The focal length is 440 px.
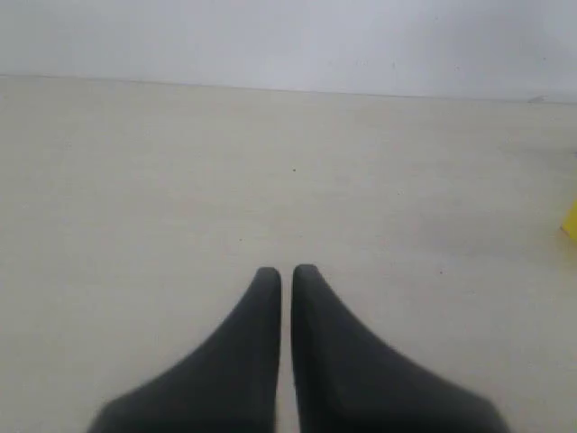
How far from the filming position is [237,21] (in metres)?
0.604

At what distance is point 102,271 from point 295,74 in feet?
1.358

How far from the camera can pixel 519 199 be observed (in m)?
0.466

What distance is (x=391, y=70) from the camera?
64.8cm

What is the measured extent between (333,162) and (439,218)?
0.136 meters

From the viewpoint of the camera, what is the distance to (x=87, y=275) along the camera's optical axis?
352 millimetres

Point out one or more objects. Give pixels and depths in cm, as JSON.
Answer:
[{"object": "cube", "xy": [570, 219], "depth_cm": 42.2}]

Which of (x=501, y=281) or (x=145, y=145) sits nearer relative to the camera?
(x=501, y=281)

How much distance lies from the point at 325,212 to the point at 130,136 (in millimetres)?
264

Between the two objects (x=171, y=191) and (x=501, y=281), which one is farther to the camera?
(x=171, y=191)

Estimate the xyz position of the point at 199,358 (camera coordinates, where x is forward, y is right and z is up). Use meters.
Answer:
(0.072, -0.014, -0.026)

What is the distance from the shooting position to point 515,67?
0.645m

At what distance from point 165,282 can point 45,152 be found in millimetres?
256

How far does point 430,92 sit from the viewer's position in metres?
0.670

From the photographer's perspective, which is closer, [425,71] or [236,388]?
[236,388]

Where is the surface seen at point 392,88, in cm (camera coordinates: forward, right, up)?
(66.7, 15.9, 16.1)

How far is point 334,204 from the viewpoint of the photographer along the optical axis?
0.444 meters

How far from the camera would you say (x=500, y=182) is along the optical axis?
49.2 centimetres
